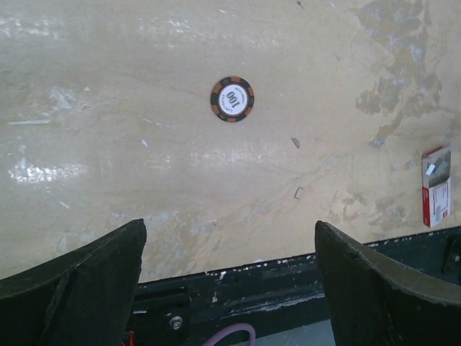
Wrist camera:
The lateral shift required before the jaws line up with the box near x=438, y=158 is 26 cm to the right.
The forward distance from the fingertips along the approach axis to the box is 20 cm.
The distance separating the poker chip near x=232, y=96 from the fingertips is 15 cm.
